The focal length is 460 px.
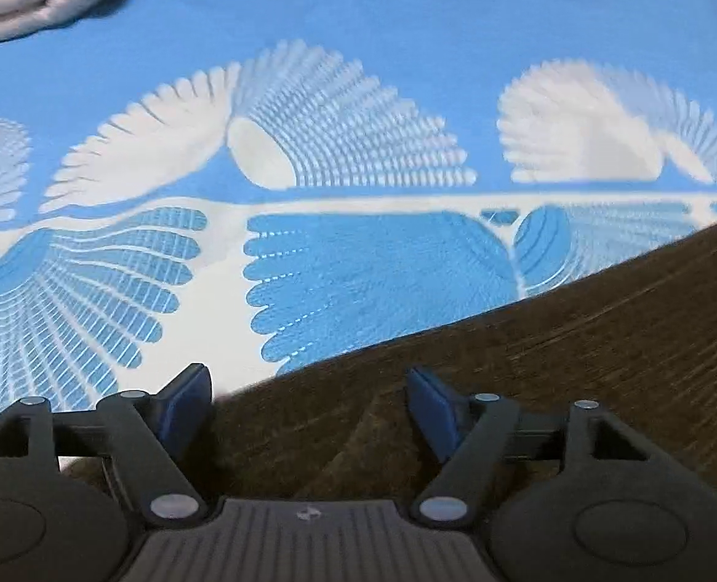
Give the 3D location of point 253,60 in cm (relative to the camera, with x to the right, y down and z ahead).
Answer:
(-7.7, -17.5, 31.0)

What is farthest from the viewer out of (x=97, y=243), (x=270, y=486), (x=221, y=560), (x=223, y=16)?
(x=223, y=16)

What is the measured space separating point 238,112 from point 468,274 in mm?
180

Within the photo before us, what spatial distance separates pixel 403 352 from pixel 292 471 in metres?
0.055

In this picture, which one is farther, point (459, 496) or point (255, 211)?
point (255, 211)

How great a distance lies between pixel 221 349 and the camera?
18.8 cm

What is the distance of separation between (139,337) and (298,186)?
114 millimetres

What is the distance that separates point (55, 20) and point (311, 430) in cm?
56.8

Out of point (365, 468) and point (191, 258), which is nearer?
point (365, 468)

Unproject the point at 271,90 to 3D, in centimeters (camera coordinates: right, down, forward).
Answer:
(-5.8, -13.6, 28.6)

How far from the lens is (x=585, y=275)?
0.209 m

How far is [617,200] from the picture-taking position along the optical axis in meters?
0.236

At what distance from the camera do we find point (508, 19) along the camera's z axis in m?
0.356

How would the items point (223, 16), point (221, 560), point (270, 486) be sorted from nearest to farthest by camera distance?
point (221, 560)
point (270, 486)
point (223, 16)

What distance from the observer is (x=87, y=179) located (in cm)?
24.6

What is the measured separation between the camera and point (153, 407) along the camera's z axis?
3.86 inches

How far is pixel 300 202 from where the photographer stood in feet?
0.761

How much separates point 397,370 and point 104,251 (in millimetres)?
166

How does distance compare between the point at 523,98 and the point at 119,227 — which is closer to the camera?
the point at 119,227

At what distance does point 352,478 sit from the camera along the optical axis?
13.9 centimetres

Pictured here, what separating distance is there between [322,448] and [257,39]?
1.073 ft

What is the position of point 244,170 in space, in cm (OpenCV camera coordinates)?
(-6.4, -6.8, 24.4)

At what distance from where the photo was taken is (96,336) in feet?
0.619
